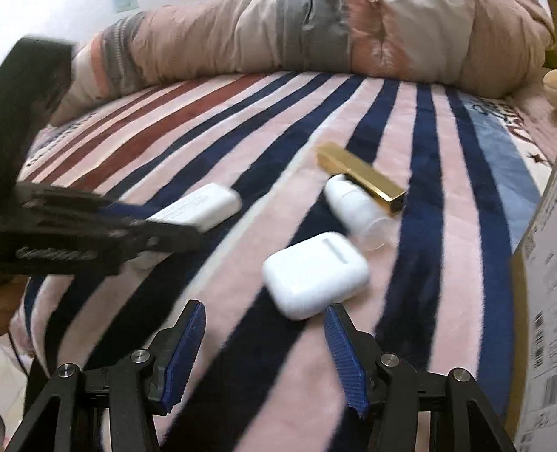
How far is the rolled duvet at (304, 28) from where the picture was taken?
41.6 cm
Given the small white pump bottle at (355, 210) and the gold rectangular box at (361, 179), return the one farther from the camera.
the gold rectangular box
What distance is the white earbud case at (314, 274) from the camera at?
12.6 cm
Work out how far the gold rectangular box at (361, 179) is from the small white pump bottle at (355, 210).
4.1 cm
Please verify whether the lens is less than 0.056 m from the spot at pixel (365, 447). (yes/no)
no
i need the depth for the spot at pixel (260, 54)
49.0 cm
